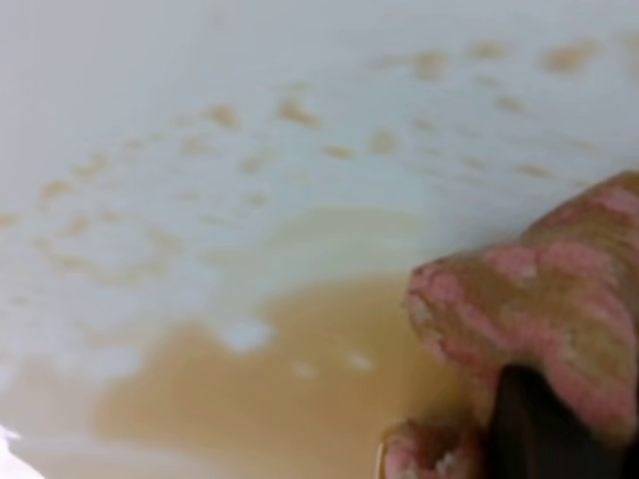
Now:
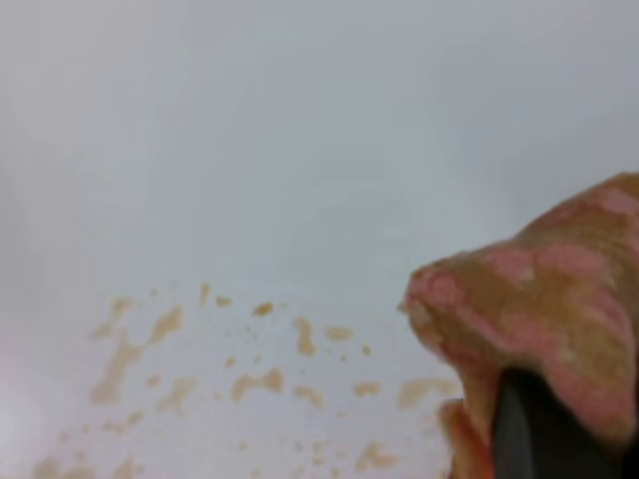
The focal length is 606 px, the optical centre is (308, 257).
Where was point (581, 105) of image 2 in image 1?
out of view
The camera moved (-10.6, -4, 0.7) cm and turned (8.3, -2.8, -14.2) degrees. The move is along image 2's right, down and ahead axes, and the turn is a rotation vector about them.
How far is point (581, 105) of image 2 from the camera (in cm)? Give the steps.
Match in image 1: out of view, so can't triangulate
Estimated depth ≈ 17.6 cm
